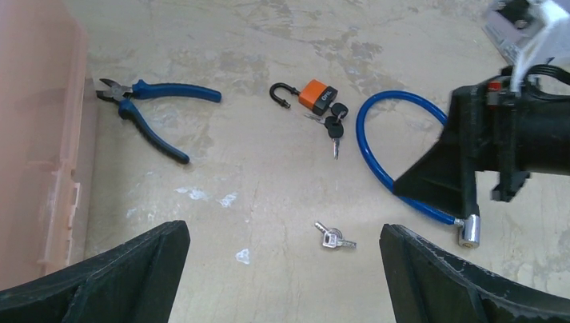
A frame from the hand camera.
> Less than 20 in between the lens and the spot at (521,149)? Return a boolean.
true
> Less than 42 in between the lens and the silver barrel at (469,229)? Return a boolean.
true
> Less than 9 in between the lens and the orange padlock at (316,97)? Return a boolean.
false
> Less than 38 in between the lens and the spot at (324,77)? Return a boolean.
true
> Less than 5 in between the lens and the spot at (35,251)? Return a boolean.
false
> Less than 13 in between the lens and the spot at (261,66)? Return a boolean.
false
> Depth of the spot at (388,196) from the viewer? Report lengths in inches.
18.0 in
